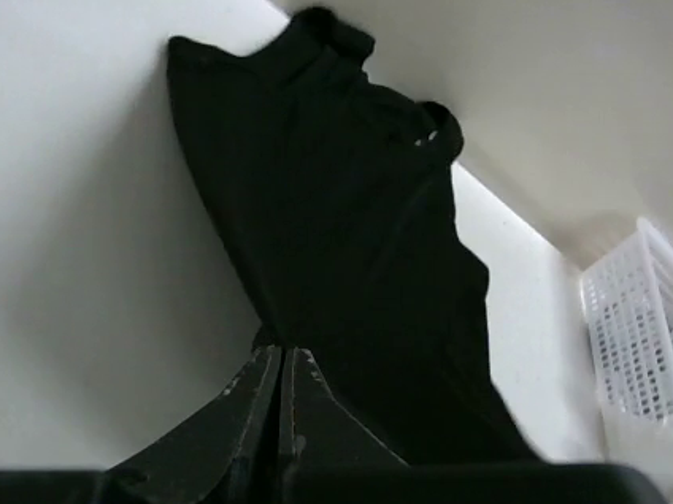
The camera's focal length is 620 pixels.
Operator: What depth does the camera see the surface at (242, 235) at?
Robot: 42.4 cm.
Operator: Is the camera closer to the surface at (227, 477) than to the surface at (502, 81)? Write 1 for yes and 0 for no.
Robot: 1
Operator: How much extra depth does the surface at (562, 213) have over the surface at (375, 5)?
Robot: 22.0 cm.
Operator: Under 69 cm from the camera, the surface at (26, 72)? Write 1 for yes and 0 for no.
Robot: 1
Operator: How much distance separates the camera from the surface at (238, 64)?
Robot: 51.2 cm.
Operator: How far is the surface at (562, 213) located from the surface at (242, 235)?
Robot: 55.8 cm.
